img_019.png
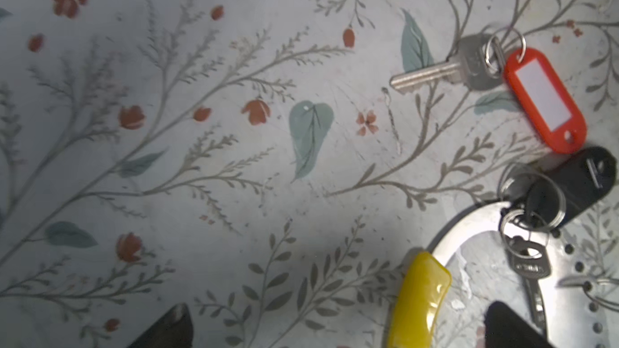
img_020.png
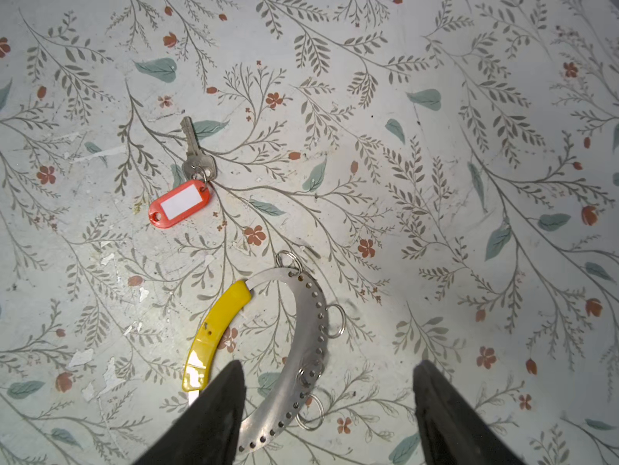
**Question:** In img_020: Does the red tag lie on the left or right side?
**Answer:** left

